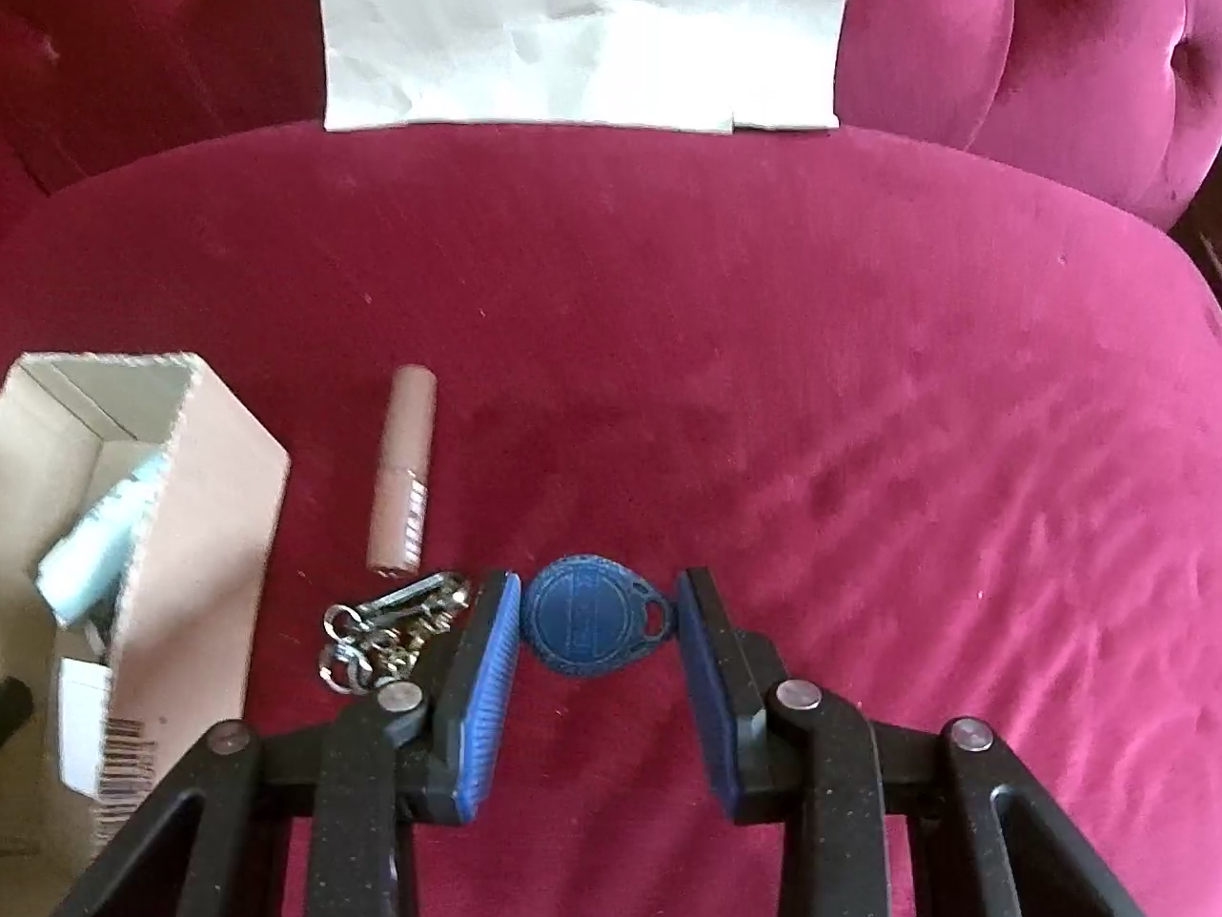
**Judging sizes from this photo as if everything were the same distance away, would you underestimate or overestimate the size of the pink tube relative to the blue key fob?**
underestimate

**If the robot exchanged the positions of the blue key fob and the pink tube, would the pink tube appear on the right or left of the blue key fob?**
right

**Would you need to subtract from the pink tube's x-coordinate to reach the centre's x?**
no

**If the arm drove the camera straight at either of the pink tube or the blue key fob at the same speed, which would leave more time to stop before impact?**
the pink tube

**If the camera were level and pointing due north, would the box seen at (201, 517) be toward the east or west?**
west

